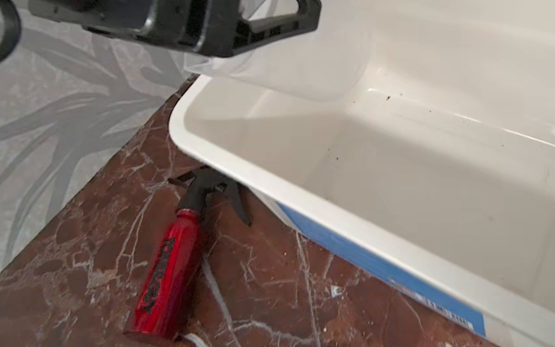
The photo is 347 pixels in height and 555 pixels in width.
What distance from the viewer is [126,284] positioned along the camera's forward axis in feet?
1.72

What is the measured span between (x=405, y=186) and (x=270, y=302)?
0.17 meters

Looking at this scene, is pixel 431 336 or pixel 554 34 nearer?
pixel 554 34

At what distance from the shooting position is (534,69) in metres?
0.36

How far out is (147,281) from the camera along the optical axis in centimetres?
45.6

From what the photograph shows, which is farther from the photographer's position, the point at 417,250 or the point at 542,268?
the point at 542,268

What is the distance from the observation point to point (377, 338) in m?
0.39

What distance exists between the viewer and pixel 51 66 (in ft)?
2.00

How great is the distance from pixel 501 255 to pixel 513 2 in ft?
0.66

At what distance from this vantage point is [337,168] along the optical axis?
48.8 cm

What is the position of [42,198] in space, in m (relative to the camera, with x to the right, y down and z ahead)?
(-0.318, 0.027, 0.676)

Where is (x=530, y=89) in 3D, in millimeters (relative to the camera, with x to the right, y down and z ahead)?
(231, -71, 374)

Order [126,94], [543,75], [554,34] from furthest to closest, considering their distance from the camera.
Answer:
[126,94]
[543,75]
[554,34]

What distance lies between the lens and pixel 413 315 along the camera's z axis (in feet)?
1.27

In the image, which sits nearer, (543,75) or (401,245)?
(401,245)

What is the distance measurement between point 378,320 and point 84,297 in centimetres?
32.6

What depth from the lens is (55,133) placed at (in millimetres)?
651

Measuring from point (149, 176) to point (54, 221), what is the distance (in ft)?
0.43

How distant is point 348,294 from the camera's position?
0.42m

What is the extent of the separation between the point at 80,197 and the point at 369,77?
0.40 m

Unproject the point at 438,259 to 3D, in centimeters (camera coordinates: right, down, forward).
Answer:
(8.4, 4.1, 22.8)

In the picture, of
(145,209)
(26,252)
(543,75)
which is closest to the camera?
(543,75)

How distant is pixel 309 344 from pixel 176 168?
10.84 inches
